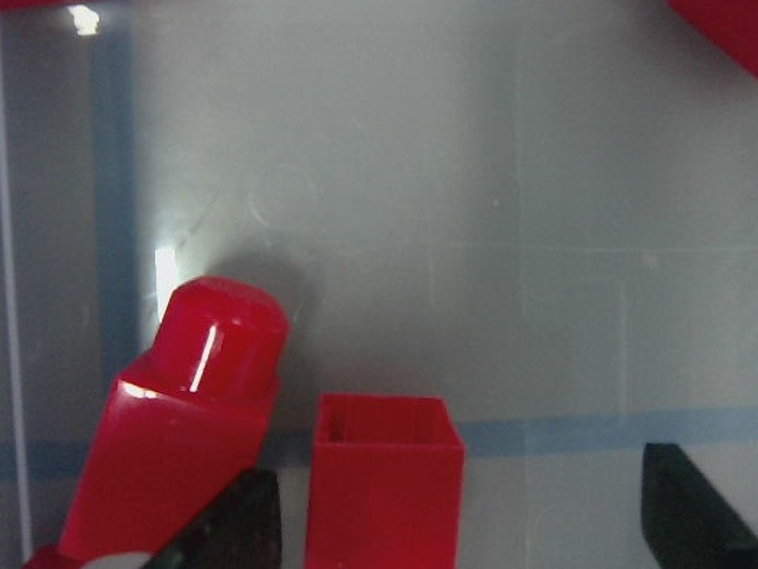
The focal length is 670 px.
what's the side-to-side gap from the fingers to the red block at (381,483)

About 1.6 centimeters to the left, I think.

